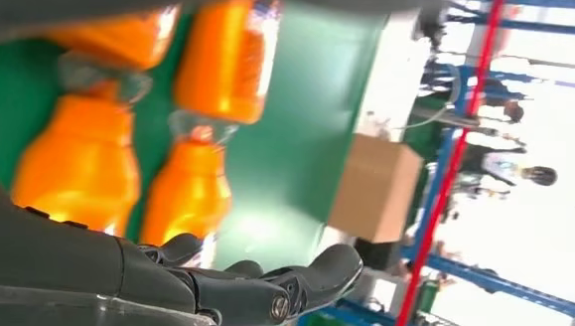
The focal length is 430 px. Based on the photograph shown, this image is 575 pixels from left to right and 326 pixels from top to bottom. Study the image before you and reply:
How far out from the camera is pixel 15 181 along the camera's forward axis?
0.278 meters

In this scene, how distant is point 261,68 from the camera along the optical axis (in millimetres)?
392

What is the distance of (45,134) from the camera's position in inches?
10.88

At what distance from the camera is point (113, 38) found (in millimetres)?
253

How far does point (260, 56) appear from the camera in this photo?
0.389m

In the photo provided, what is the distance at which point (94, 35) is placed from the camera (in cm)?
24.7

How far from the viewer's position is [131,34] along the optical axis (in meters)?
0.257

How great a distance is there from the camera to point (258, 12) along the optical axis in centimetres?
37.9

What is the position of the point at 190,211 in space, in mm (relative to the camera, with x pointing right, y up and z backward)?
(-91, -45, -391)
